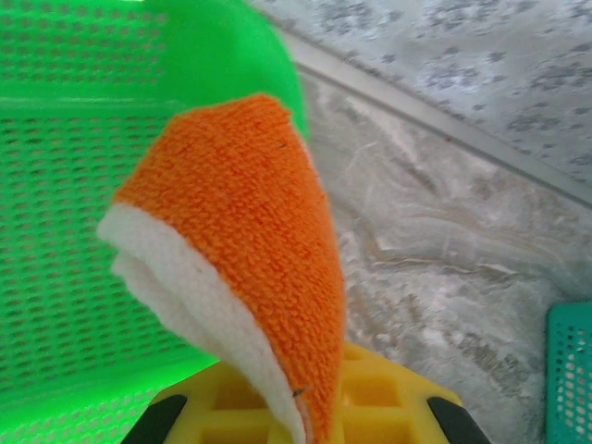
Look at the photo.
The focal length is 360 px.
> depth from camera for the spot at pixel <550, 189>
roughly 44 centimeters
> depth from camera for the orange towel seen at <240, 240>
roughly 5 centimeters
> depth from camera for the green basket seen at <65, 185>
roughly 23 centimeters
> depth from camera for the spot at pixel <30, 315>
roughly 23 centimeters
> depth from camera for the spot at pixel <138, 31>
roughly 19 centimeters
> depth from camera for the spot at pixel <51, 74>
roughly 21 centimeters
